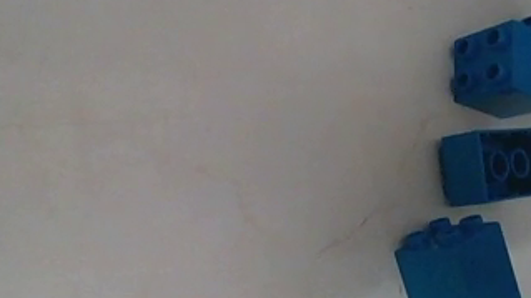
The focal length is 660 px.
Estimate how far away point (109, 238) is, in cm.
20.6
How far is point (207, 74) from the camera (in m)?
0.232
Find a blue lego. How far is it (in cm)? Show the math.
Location: (455, 267)
Opposite edges: (407, 291), (509, 261)
Size in pixels = √((509 − 407)² + (291 − 261)²) = 106 px
Real size ≈ 4.2 cm
Distance = focal length × real size ÷ size in pixels = 660 × 4.2 ÷ 106 = 26.2 cm
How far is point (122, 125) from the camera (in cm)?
21.1
